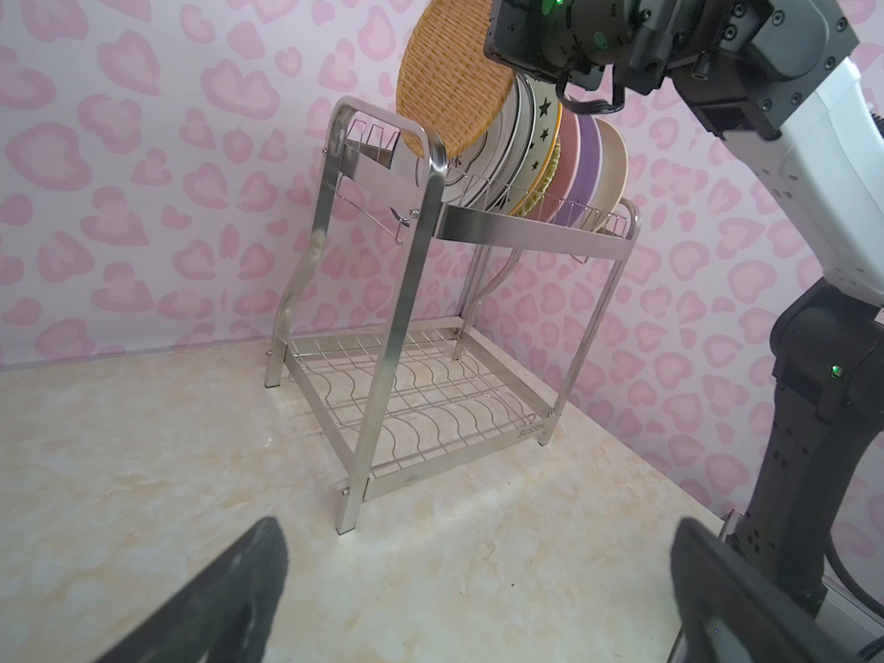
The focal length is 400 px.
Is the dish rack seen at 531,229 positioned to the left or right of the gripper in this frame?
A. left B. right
B
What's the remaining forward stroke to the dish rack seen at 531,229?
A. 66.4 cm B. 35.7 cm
B
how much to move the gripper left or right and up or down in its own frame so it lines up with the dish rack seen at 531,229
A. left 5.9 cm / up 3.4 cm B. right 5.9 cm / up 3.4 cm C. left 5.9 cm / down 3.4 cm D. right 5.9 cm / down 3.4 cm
D
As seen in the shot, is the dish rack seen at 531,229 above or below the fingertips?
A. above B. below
A
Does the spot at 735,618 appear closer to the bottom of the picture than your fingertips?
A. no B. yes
B
